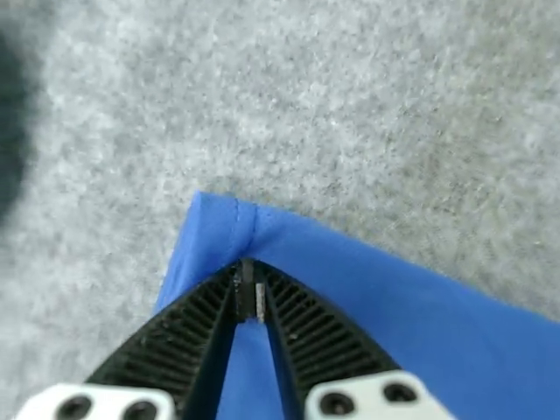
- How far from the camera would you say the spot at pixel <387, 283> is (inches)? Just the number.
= 4.9
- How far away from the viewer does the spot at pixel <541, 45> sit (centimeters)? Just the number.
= 11.4
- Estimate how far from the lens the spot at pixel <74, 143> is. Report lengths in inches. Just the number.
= 4.4
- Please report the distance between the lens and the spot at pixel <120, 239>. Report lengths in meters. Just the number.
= 0.118
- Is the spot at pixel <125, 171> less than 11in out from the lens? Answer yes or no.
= yes
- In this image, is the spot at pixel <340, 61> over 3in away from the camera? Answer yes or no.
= yes
